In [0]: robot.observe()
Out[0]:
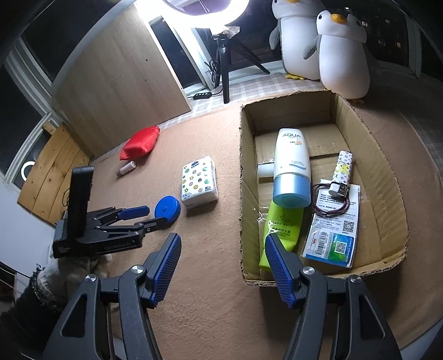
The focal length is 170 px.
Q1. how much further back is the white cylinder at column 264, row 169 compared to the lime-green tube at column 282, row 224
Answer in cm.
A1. Estimated 6cm.

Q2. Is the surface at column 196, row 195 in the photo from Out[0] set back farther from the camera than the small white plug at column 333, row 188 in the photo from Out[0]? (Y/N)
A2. Y

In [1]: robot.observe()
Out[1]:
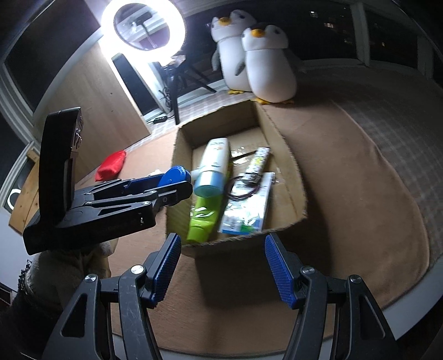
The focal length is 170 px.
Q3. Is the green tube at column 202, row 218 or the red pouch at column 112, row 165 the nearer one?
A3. The green tube is in front.

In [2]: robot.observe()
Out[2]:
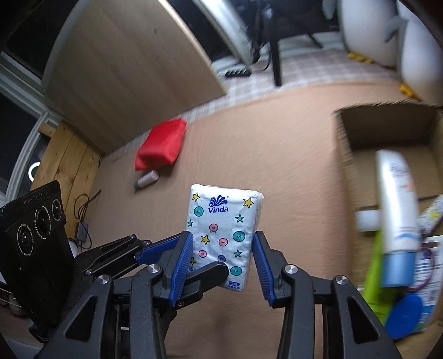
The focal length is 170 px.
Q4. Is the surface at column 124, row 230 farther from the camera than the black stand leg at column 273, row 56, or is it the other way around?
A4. The surface at column 124, row 230, it's more distant.

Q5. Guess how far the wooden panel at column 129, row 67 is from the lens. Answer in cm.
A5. Depth: 30cm.

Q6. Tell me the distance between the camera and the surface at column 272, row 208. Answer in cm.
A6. The depth is 20cm.

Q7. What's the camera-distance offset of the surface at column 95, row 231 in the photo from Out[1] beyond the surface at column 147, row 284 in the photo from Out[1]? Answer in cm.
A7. Just about 2cm.

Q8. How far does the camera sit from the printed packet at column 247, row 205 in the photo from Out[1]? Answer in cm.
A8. About 23cm from the camera.

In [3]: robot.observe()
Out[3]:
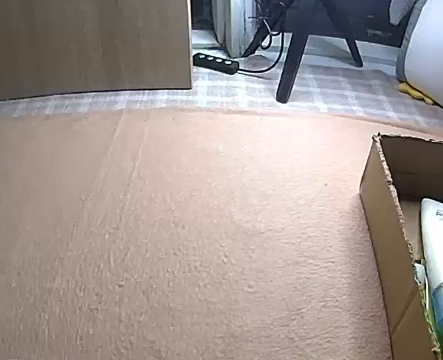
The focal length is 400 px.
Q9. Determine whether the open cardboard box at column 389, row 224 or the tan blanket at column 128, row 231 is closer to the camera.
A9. The open cardboard box, it seems.

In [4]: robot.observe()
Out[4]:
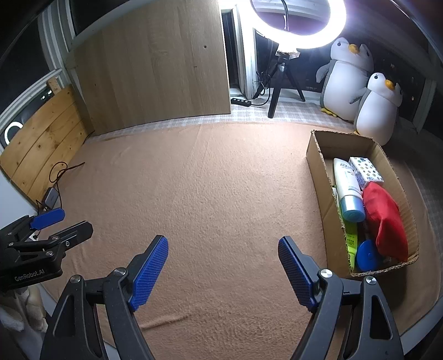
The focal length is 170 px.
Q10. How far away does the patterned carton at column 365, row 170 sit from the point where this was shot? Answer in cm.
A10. About 23cm.

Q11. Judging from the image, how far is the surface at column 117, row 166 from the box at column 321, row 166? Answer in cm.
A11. Around 46cm.

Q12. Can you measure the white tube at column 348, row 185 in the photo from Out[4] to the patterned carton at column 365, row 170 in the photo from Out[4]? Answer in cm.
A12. roughly 7cm

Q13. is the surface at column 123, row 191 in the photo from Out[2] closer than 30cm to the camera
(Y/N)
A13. N

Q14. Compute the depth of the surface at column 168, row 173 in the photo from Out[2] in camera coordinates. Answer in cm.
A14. I'd estimate 33cm.

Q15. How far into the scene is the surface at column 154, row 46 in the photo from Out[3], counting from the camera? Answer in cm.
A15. Estimated at 48cm.

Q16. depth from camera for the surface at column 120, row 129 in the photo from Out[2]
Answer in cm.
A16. The surface at column 120, row 129 in the photo from Out[2] sits about 48cm away.

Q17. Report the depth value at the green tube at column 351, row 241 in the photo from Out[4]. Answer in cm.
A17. Roughly 19cm from the viewpoint.

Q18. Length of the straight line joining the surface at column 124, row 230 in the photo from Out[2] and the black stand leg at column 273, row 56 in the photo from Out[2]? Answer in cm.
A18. It's about 47cm.

